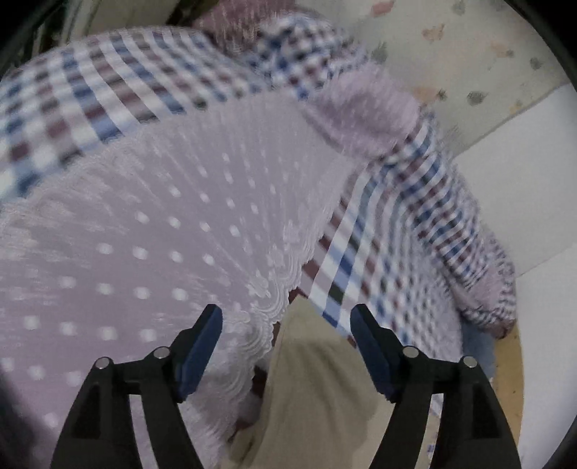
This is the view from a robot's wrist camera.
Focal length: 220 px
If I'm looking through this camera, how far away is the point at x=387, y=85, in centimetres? 43.5 centimetres
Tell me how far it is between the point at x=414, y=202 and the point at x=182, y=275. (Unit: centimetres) 62.1 centimetres
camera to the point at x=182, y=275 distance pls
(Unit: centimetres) 16.0 centimetres
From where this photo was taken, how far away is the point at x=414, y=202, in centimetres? 55.1 centimetres
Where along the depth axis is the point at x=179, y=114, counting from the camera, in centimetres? 21.1 centimetres
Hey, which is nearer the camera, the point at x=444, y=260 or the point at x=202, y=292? the point at x=202, y=292
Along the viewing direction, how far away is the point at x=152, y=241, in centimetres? 15.2 centimetres
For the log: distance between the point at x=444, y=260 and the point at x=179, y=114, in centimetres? 81.7 centimetres
